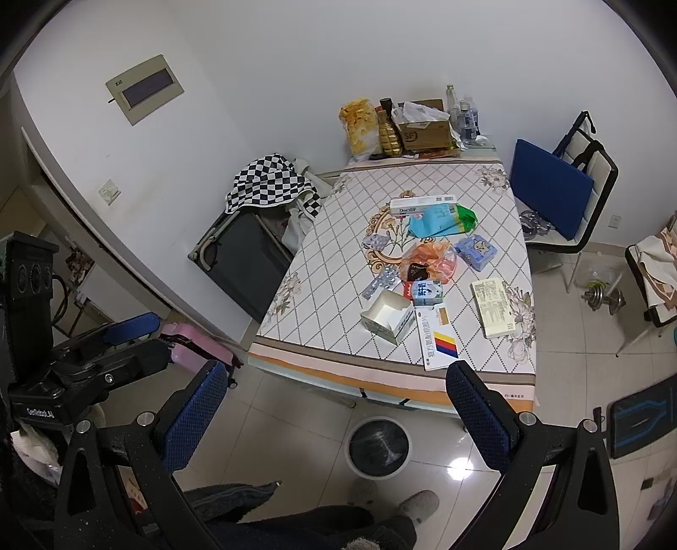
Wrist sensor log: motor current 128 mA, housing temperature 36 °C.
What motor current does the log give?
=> 128 mA
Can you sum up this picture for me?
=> A wide-angle view of a room shows a cluttered table against a white wall, with chairs on the right and black gripper parts in the foreground.
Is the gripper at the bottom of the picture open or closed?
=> The gripper is open.
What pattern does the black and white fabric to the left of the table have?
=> It has a checkered pattern.
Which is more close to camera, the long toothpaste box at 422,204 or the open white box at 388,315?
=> It looks like the open white box is nearer.
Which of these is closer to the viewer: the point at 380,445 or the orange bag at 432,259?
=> Pretty sure it's the orange bag.
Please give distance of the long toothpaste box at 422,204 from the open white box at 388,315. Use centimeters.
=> 40.4 centimetres
